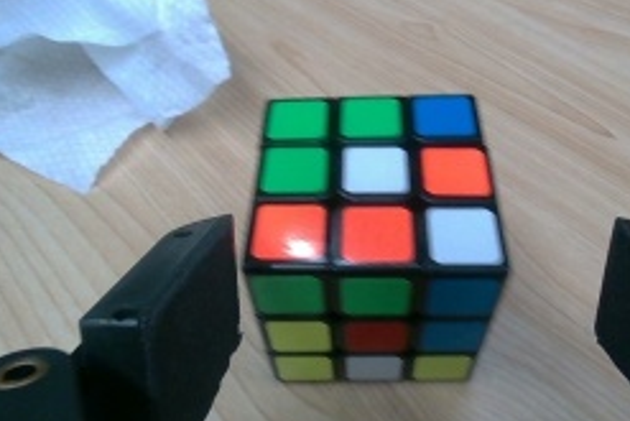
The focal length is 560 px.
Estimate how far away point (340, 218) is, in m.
0.11
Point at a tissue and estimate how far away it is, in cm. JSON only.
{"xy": [1, 36], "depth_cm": 19.5}
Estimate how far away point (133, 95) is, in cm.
21.6
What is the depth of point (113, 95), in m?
0.23
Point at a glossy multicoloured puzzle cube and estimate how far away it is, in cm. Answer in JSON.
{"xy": [378, 253], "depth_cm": 11.4}
